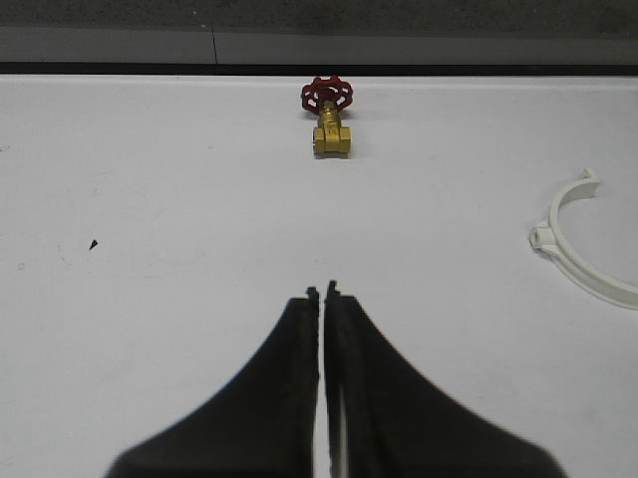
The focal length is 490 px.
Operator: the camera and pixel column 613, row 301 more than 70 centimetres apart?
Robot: no
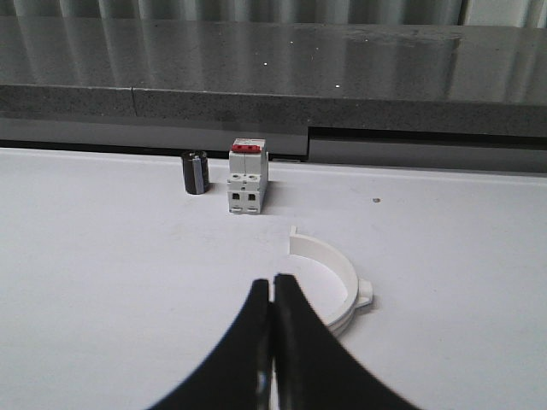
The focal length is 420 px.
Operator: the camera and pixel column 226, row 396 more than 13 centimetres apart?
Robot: no
